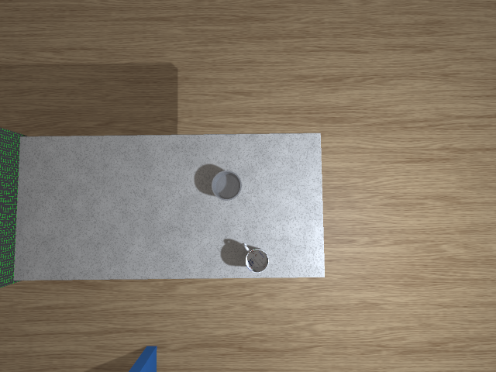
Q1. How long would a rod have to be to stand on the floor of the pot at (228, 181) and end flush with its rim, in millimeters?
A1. 37

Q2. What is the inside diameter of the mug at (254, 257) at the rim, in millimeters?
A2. 78

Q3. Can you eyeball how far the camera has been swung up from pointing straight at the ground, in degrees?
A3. 4

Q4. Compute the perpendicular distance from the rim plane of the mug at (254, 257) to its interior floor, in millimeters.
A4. 56

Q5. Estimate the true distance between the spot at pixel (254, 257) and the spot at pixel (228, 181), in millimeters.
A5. 298

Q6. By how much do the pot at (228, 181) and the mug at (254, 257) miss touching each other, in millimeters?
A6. 162

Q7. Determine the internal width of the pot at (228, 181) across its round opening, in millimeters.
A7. 100

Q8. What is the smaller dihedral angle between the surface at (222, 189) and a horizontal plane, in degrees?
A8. 1

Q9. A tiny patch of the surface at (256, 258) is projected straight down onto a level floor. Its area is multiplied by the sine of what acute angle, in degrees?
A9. 90

